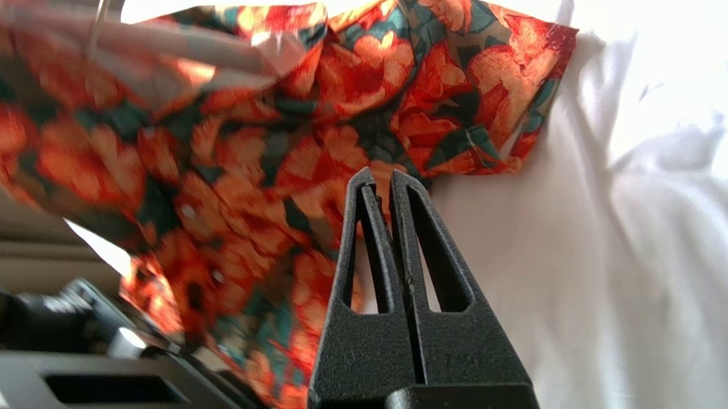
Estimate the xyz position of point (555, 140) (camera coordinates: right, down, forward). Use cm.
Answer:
(15.4, -5.2, 33.8)

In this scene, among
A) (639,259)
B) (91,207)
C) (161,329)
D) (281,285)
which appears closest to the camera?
(639,259)

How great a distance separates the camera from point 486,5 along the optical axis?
13.58 inches

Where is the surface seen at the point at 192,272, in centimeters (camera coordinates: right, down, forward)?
(-18.6, 7.4, 44.7)

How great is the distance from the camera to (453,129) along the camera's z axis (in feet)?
1.195

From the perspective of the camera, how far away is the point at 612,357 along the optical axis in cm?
29.1

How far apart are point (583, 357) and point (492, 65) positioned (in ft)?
0.780

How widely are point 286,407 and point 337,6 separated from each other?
0.471 m

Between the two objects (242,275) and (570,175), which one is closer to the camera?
(570,175)

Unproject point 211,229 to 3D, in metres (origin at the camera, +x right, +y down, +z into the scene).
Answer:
(-0.154, 0.025, 0.415)

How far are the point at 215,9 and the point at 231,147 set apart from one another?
119 millimetres

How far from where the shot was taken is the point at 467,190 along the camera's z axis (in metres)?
0.373

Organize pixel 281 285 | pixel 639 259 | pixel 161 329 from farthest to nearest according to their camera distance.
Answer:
pixel 161 329, pixel 281 285, pixel 639 259

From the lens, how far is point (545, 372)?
31.3 centimetres

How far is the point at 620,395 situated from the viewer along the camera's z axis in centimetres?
28.5

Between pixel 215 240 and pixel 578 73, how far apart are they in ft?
1.208

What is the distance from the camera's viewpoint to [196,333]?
20.33 inches

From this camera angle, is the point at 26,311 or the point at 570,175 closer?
the point at 570,175

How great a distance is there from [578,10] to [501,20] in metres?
0.067

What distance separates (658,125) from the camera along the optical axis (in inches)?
11.91

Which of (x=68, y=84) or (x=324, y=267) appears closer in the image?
(x=68, y=84)

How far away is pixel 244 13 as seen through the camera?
0.342 meters

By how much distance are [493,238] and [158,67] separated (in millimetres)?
302
